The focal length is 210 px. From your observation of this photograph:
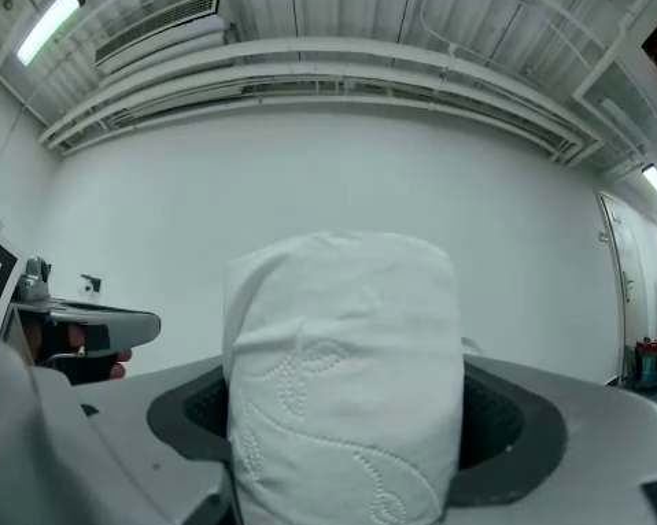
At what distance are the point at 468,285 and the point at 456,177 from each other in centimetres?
74.1

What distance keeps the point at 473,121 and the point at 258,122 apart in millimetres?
1816

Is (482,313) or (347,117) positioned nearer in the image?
(482,313)

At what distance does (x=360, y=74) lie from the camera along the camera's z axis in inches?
40.19

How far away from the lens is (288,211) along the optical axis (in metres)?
1.159

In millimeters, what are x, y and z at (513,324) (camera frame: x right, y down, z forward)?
(1122, 397, 972)

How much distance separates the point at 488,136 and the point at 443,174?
0.775 meters

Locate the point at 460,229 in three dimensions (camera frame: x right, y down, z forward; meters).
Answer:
(0.801, -0.195, 1.110)

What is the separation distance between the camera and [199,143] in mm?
1318

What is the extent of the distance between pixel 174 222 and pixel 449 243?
171.8 cm

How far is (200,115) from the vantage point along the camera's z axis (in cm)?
139.5

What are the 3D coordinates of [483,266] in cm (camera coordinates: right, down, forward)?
(92.8, 3.5, 105.6)

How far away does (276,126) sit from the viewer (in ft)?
4.316

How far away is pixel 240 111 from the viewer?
1373 millimetres

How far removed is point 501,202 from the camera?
1.152 metres

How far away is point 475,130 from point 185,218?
2.308 meters

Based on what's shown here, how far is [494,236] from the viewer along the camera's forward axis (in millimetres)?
1097

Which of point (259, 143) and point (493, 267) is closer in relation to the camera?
point (493, 267)

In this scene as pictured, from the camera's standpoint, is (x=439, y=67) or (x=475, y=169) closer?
(x=439, y=67)

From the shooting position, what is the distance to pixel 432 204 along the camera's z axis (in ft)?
3.772

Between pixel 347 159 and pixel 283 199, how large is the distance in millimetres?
488
